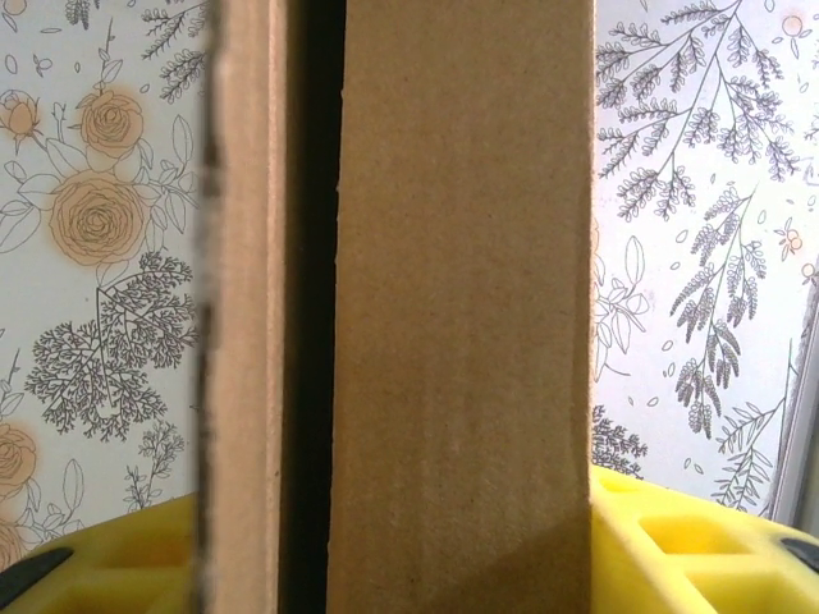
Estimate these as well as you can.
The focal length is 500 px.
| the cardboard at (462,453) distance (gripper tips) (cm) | 3 |
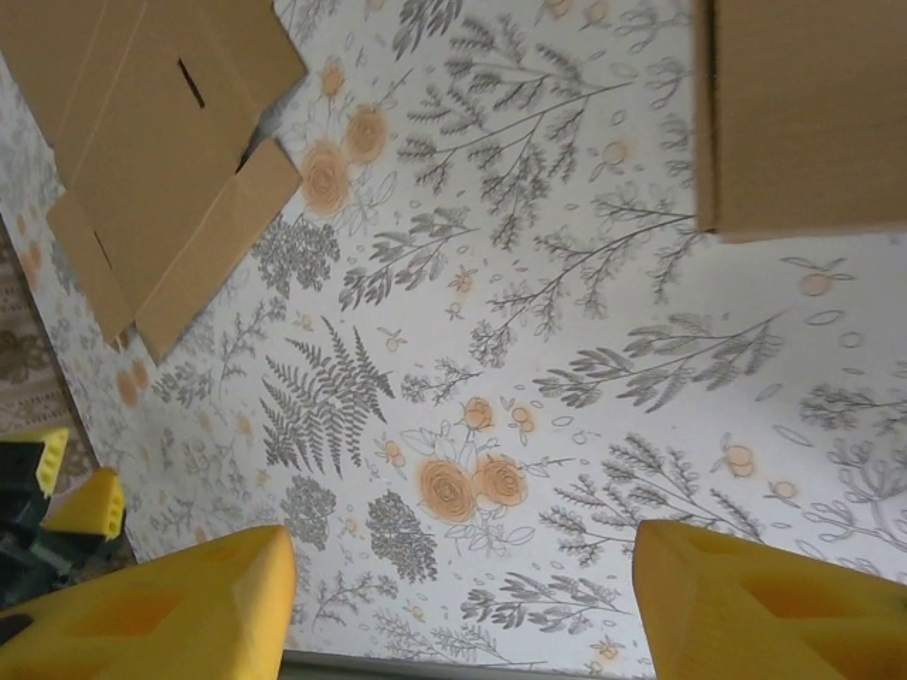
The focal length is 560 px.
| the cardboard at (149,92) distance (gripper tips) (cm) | 42 |
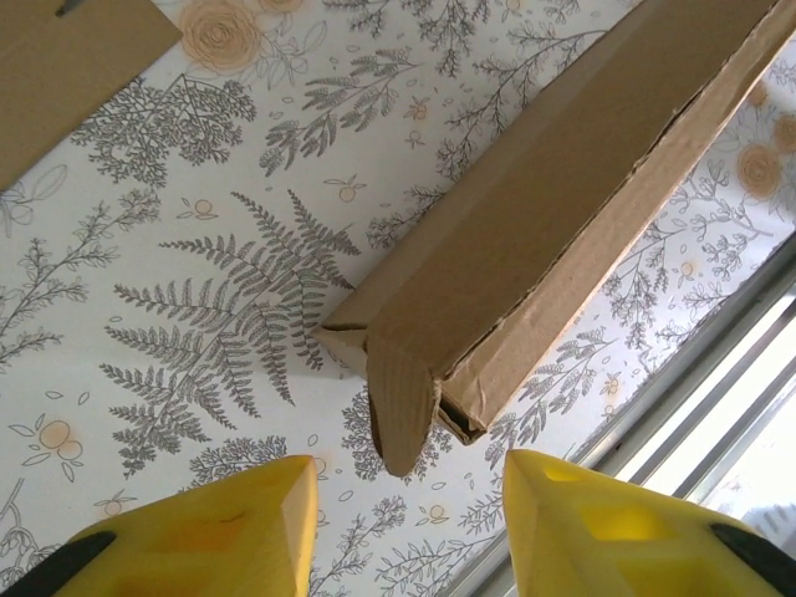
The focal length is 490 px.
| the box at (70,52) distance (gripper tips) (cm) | 25 |
